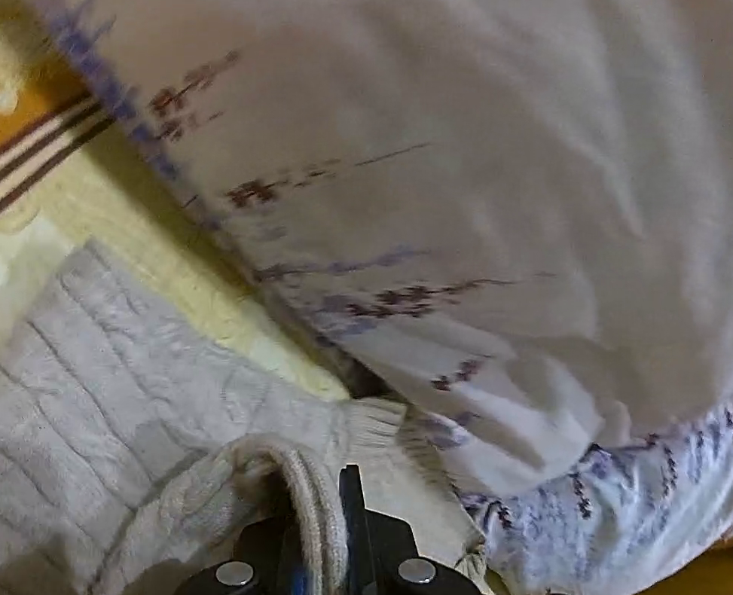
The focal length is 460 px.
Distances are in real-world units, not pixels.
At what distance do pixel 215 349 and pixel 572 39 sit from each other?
13.3cm

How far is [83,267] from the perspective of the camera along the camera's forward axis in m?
0.095

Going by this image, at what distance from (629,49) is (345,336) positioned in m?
0.144

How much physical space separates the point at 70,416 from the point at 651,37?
154 millimetres

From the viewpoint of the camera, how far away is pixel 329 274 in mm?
157

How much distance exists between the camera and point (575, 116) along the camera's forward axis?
3.75 inches

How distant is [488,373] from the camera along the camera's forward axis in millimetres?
197

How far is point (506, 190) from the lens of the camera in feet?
0.379

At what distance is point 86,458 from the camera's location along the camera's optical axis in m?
0.086

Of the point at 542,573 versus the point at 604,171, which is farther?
the point at 542,573

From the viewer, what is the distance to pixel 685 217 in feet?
0.353

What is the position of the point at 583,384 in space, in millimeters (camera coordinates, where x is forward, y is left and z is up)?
(206, -107, -39)

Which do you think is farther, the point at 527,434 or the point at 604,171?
the point at 527,434

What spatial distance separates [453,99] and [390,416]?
151 mm

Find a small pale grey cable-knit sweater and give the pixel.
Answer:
[65,389]

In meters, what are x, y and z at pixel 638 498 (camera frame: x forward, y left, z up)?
(0.296, -0.220, -0.149)

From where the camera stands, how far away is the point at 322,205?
133mm

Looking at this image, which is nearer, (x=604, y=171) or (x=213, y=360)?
(x=604, y=171)
